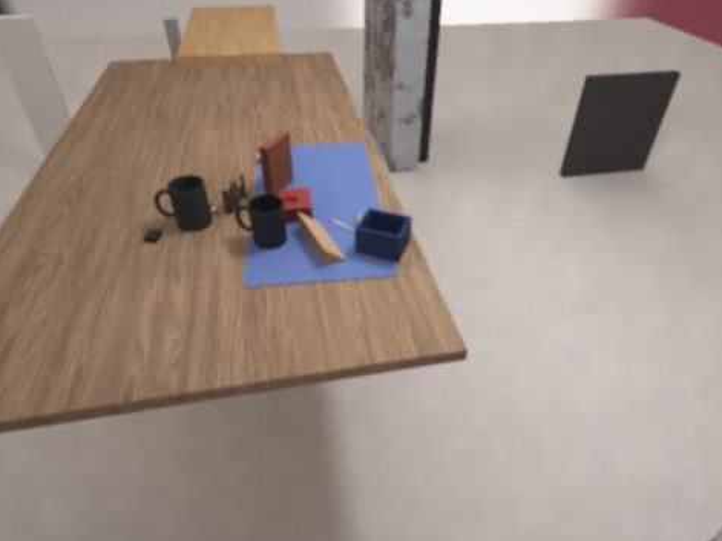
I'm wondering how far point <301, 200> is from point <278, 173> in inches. 4.5
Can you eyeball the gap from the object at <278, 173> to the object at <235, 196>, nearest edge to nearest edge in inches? 1.8
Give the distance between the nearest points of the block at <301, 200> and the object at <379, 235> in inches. 5.2
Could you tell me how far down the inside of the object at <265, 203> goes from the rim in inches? 3.4
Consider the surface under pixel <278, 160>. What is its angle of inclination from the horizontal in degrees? 90
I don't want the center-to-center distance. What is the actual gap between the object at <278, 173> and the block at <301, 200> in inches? 1.1
